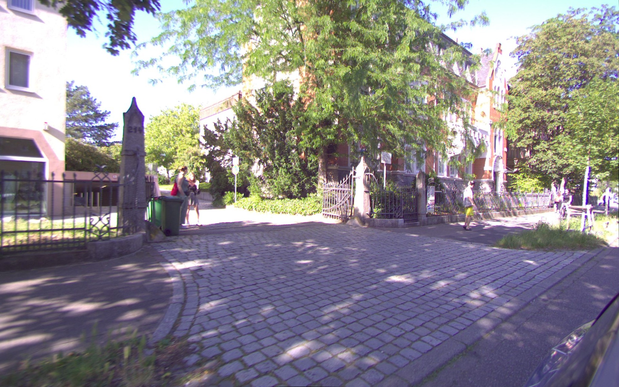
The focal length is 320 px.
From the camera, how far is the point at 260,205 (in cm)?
1674

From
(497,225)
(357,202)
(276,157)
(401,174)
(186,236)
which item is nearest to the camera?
(186,236)

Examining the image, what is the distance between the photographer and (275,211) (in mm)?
15694

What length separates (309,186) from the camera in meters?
18.7

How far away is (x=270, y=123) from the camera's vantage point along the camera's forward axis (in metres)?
14.7

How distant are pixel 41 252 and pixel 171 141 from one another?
49.4 m

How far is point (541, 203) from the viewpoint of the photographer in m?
22.9

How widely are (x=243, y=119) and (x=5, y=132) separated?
9.26 metres

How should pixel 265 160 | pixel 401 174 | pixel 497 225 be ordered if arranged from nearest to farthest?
1. pixel 497 225
2. pixel 265 160
3. pixel 401 174

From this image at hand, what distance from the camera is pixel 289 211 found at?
14868 millimetres

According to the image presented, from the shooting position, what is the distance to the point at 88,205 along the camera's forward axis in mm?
5302

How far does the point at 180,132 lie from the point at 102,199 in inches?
2260

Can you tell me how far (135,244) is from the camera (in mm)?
5984

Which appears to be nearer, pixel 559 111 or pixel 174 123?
pixel 559 111

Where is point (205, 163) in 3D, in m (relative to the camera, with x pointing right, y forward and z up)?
(-6.66, 21.38, 1.66)

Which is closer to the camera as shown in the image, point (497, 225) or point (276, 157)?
point (497, 225)

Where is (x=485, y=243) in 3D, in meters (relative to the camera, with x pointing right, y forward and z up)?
(4.89, 8.69, -1.41)

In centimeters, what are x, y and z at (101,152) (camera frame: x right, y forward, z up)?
(-1822, 2857, 324)

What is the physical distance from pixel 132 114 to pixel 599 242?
12837 millimetres

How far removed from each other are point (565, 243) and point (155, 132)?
168 feet

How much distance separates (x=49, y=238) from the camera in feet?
17.5

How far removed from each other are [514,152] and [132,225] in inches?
1580

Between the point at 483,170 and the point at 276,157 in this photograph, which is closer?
the point at 276,157
